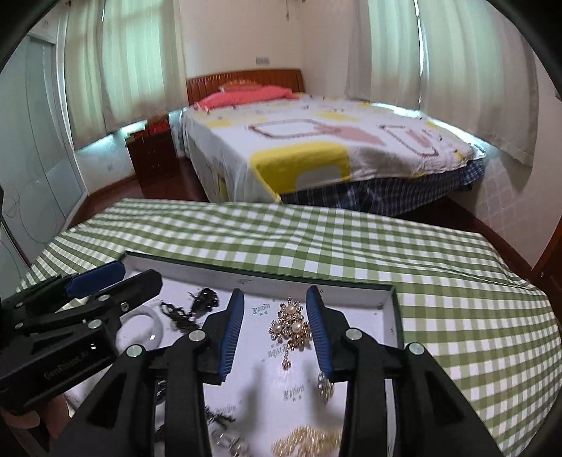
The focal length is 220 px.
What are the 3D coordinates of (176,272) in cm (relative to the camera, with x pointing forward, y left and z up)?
(23.9, 11.7, -3.7)

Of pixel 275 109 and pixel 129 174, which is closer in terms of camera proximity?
pixel 275 109

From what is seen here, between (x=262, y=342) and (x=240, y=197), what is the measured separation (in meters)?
0.30

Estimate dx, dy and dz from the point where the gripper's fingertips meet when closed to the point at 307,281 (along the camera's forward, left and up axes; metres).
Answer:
(0.068, -0.031, 0.000)

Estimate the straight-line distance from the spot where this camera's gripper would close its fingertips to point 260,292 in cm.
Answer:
9.5

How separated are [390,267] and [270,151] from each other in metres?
0.30

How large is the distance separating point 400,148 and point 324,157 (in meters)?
0.34

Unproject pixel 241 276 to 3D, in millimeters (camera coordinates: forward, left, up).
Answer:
(214, 32, -35)

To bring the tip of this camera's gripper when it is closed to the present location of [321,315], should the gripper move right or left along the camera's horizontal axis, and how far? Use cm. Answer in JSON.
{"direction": "right", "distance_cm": 2.0}

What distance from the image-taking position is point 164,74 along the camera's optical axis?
144.2 centimetres

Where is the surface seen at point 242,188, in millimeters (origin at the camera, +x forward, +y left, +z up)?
(401, 58, 101)

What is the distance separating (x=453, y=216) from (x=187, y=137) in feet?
6.48

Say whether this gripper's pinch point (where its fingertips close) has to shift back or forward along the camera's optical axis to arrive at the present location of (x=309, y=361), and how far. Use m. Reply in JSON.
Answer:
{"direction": "forward", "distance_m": 0.037}

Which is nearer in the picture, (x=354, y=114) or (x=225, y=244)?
(x=225, y=244)

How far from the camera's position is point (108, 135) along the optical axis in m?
1.56

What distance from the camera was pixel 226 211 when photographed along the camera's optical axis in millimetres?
371

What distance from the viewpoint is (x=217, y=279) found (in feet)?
0.74

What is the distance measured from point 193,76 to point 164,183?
122.6 centimetres

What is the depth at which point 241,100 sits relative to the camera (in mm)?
1577

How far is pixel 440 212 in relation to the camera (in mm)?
1126

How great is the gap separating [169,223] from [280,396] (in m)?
0.32

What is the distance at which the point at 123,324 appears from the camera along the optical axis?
0.640 ft

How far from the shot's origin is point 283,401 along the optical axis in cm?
14.0

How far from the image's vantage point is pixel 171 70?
1433mm

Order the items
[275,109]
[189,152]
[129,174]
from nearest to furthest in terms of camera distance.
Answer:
[275,109]
[189,152]
[129,174]

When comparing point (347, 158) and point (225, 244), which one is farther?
point (347, 158)

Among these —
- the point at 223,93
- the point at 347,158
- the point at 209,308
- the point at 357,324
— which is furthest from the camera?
the point at 223,93
